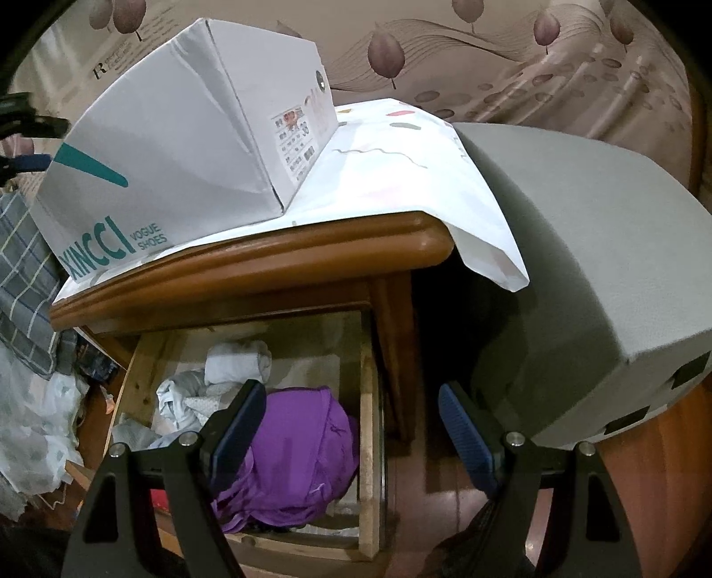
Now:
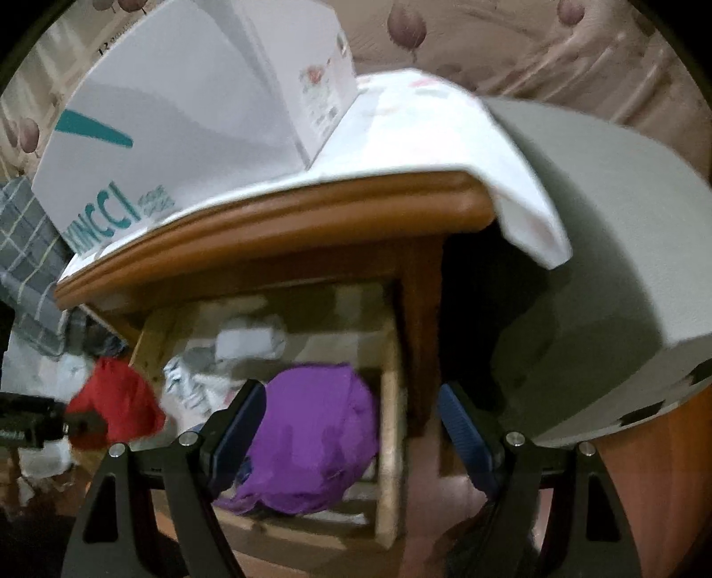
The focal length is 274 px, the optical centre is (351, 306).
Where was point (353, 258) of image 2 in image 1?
[329, 290]
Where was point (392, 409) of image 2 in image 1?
[371, 428]
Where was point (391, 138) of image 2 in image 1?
[361, 180]
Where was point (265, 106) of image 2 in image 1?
[247, 156]
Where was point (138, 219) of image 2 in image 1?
[133, 251]
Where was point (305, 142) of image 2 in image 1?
[280, 189]
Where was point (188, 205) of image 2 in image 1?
[179, 242]
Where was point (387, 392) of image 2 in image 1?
[366, 413]
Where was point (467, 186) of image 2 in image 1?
[426, 224]
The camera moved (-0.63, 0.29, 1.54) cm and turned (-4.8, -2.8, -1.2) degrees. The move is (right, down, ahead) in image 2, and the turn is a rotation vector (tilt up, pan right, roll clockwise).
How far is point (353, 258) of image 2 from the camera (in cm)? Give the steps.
In image 1: (329, 290)
Lens distortion: small
With the camera's turn undone = (329, 290) rotated by (4.8, 2.8, 1.2) degrees = (343, 267)
Parallax in x = 343 - 353 = -10 px
Pixels from centre = 343 - 351 = -8 px
Depth = (focal length × move right - pixels from centre × move ahead) / parallax = (274 × (-0.63) - (-8) × 1.54) / (-10) = (-172.62 - (-12.32)) / (-10) = -160.3 / (-10) = 16.0 cm
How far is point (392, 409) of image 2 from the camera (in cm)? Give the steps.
In image 1: (371, 428)
Lens distortion: too large to triangulate
Depth ≈ 19.0 cm
